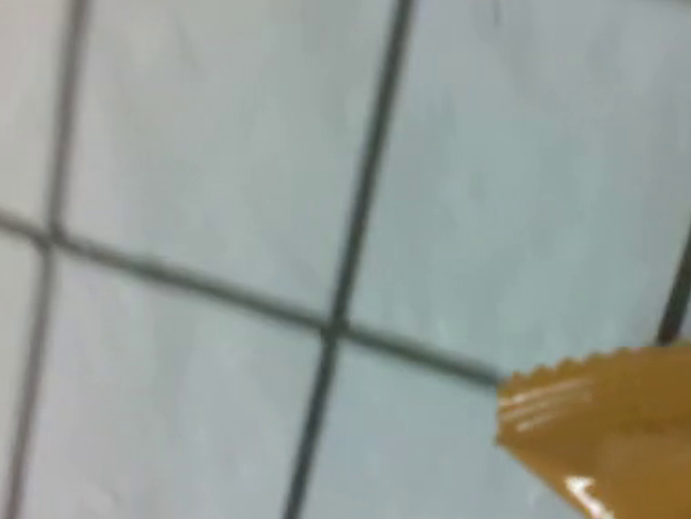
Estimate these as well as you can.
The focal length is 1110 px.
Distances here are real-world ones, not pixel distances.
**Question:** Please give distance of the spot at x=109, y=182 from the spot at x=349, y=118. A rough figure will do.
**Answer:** 3 centimeters

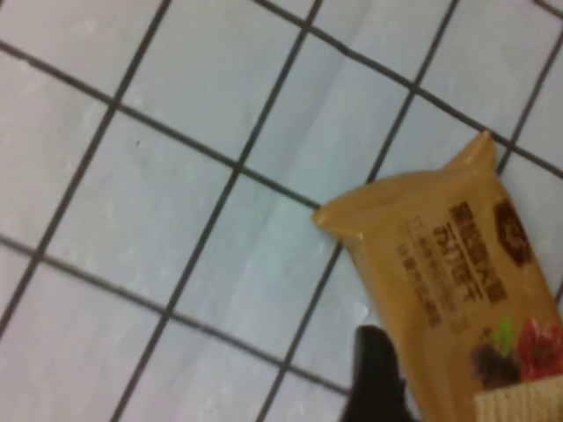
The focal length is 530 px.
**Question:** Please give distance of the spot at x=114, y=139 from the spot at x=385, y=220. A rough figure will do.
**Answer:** 8 centimeters

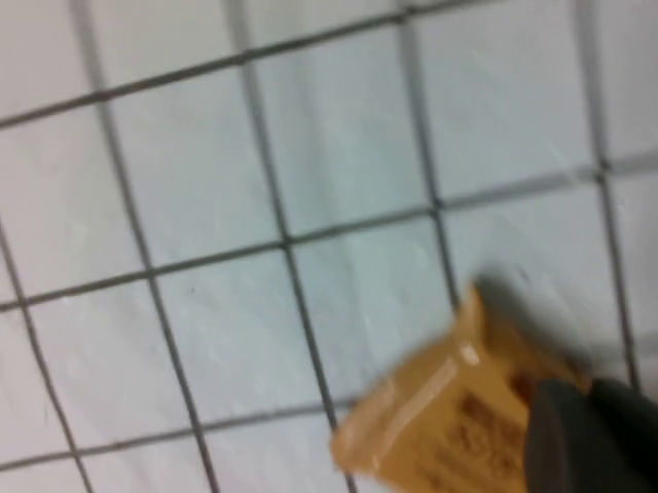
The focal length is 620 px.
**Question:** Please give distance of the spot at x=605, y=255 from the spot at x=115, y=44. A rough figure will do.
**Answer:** 13 centimeters

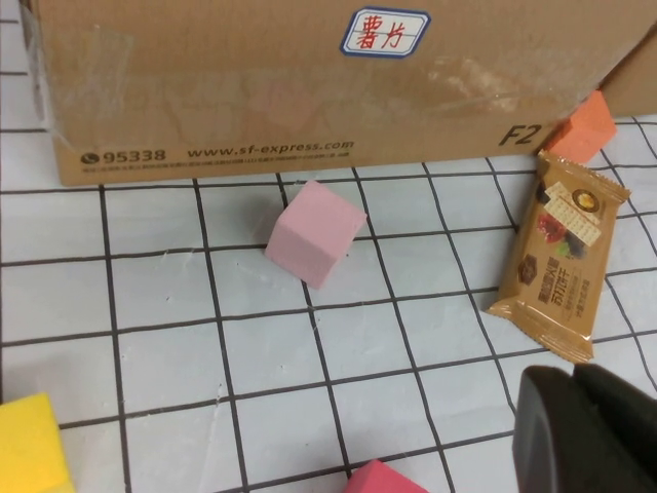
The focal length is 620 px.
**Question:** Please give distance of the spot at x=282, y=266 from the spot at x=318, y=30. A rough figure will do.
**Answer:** 13 centimeters

